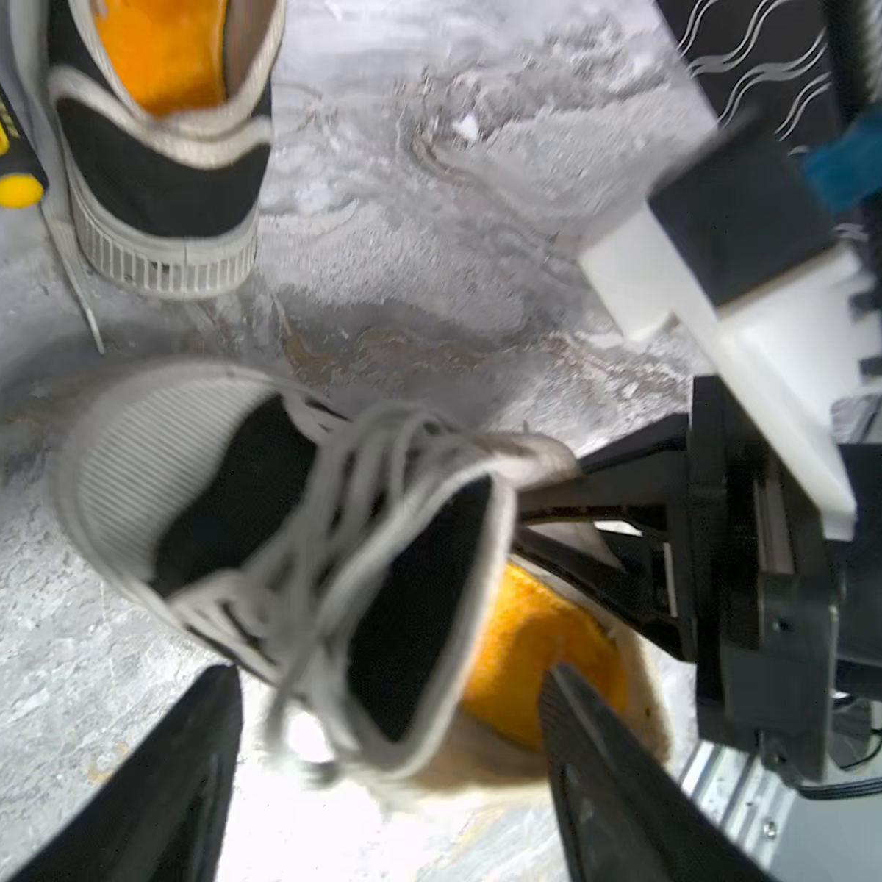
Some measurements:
**Estimate how much forward motion is left before the fingertips come level with the orange insole located at (162, 38).
a: 11.1 centimeters
b: 20.4 centimeters
c: 37.6 centimeters
d: 6.0 centimeters**
b

**distance left right from fingers to the orange insole located at (162, 38)?
a: 10.2 centimeters right
b: 10.2 centimeters left**
b

**Would a 16 centimeters advance of the TCP along its approach vector fall short of the shoe located at (152, 139)?
a: Yes
b: No**
b

**need to line up on the shoe located at (152, 139), how much each way
a: 8.0 centimeters right, 9.1 centimeters up
b: 8.0 centimeters left, 9.1 centimeters down
c: 8.0 centimeters right, 9.1 centimeters down
d: 8.0 centimeters left, 9.1 centimeters up**
d

**up or down in the cam view to aim at the orange insole located at (162, 38)
a: down
b: up**
b

